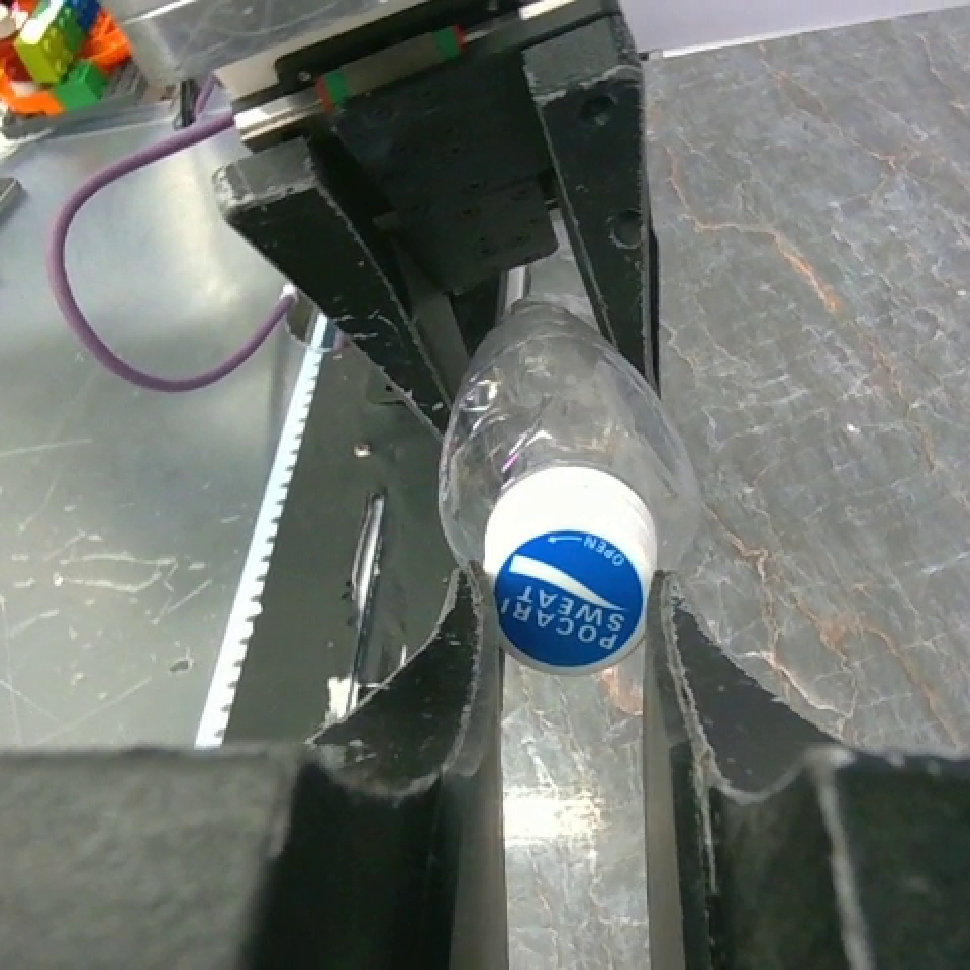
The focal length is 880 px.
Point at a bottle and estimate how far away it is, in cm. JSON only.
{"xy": [570, 506], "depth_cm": 14.6}
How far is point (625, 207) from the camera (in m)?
0.195
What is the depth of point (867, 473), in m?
0.391
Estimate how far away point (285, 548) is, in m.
0.420
